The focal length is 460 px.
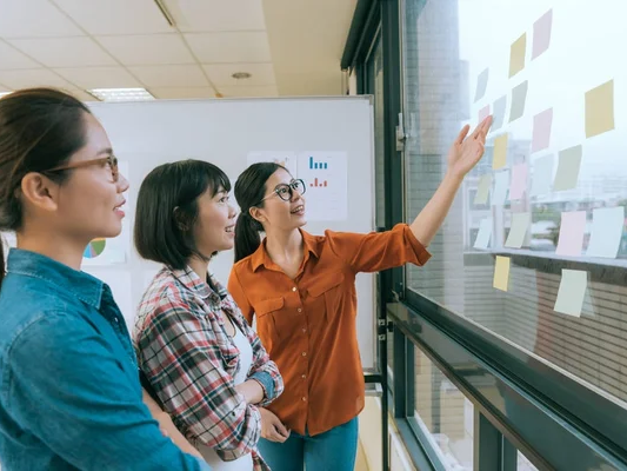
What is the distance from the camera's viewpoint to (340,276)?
1546 mm

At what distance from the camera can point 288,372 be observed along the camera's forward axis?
4.99 feet

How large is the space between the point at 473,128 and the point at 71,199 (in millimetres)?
1011

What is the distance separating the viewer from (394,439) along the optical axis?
2.06 meters

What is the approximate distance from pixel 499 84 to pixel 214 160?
1.53 meters

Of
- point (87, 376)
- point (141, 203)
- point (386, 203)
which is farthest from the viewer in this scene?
point (386, 203)

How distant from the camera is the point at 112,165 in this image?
734mm

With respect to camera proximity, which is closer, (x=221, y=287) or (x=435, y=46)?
(x=221, y=287)

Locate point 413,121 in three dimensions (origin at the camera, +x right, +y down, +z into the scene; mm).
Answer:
(403, -457, 1856)

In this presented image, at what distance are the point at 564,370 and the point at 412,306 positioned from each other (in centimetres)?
105

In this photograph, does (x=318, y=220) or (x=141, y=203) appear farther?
(x=318, y=220)

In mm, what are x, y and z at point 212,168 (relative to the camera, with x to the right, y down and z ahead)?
(-246, -162, 1125)

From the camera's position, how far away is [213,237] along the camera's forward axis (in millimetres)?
1111

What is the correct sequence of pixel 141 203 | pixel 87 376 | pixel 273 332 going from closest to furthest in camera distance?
pixel 87 376
pixel 141 203
pixel 273 332

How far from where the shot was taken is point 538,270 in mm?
902

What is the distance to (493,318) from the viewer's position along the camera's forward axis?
43.8 inches

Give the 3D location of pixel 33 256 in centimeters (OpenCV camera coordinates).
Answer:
(-39, 3, 65)

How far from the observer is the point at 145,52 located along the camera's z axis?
374cm

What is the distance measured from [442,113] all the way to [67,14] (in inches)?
107

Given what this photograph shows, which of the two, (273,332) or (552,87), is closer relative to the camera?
(552,87)

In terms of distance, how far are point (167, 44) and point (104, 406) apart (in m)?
3.55

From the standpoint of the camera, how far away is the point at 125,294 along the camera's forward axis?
92.2 inches

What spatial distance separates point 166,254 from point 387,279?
54.0 inches
